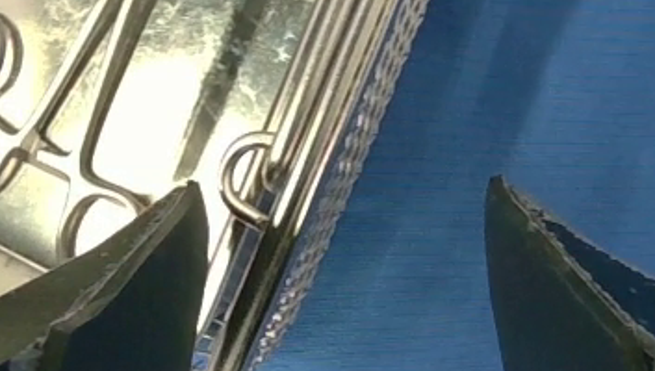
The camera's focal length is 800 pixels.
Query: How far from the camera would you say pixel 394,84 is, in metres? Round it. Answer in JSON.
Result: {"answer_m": 0.20}
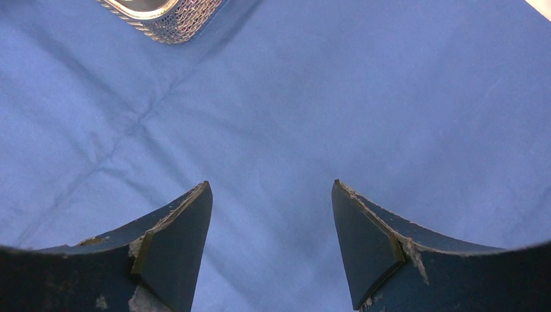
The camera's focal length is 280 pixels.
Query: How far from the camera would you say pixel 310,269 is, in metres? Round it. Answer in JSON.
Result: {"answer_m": 0.25}
